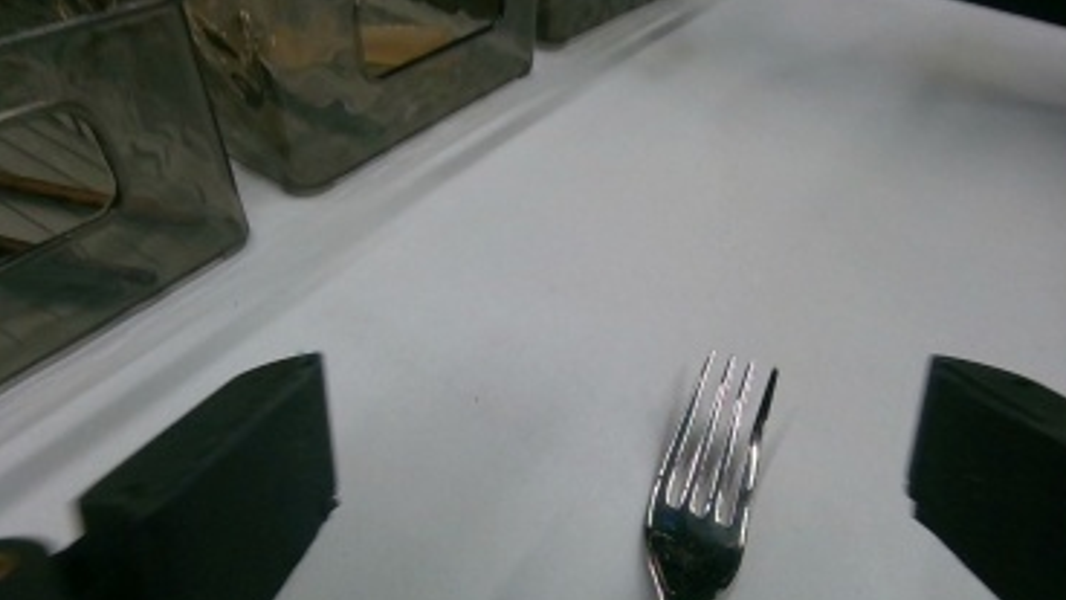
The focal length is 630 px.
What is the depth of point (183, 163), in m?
0.173
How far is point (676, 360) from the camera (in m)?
0.190
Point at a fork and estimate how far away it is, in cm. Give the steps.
Position in the image: (702, 494)
Edge pixels: (646, 512), (746, 532)
Size in the image = sqrt((746 - 646)**2 + (532 - 512)**2) = 102 px
Physical size ~ 2.5 cm
Distance = focal length * physical size / size in the image = 630 * 2.5 / 102 = 15.4 cm
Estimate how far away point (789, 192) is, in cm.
26.3
